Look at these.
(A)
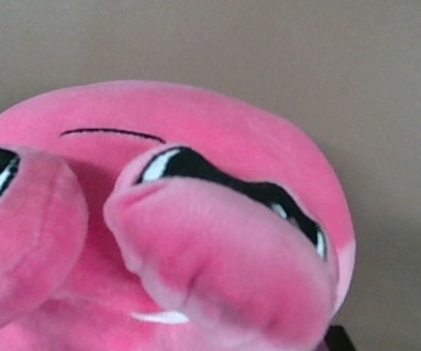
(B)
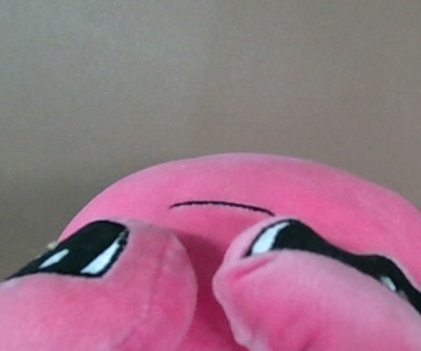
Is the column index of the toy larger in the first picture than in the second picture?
no

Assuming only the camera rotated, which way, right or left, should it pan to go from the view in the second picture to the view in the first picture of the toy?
right

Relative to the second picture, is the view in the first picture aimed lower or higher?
lower

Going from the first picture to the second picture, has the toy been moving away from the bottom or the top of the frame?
the top

